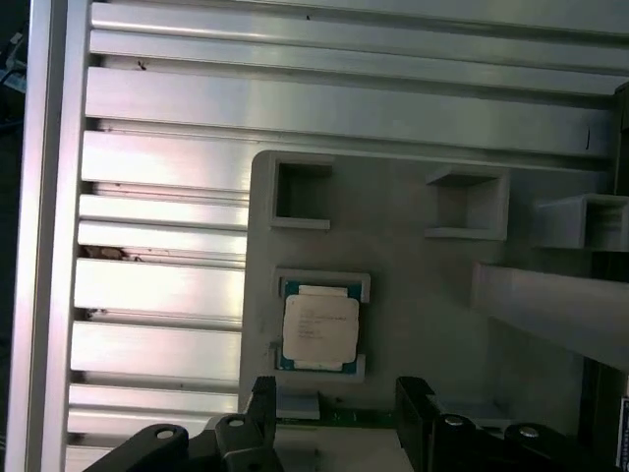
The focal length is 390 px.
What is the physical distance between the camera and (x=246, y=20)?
0.242 meters

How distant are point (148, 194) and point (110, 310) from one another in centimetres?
7.7

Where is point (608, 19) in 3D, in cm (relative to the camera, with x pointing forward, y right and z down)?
(24.7, 19.0, -14.3)

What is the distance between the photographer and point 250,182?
239 mm

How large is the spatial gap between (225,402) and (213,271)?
0.084 meters

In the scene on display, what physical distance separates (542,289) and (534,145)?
0.119 meters

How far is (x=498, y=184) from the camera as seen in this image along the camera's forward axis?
20.5cm

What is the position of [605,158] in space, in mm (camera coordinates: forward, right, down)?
(248, 189, -53)

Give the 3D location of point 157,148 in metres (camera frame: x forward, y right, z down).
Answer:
(0.242, -0.097, -0.058)

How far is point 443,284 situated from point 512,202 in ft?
0.220

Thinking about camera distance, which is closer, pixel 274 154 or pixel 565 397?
pixel 274 154

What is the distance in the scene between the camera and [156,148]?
0.242 m

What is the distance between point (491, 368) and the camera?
9.62 inches

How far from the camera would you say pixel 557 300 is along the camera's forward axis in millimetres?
161

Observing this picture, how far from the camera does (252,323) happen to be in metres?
0.239

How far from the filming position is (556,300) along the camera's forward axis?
6.38 inches

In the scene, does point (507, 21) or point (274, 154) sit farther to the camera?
point (507, 21)

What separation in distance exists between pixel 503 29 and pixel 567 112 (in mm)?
68

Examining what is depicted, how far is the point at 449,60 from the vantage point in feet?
0.809

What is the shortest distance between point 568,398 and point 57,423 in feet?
1.064

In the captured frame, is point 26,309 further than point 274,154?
Yes
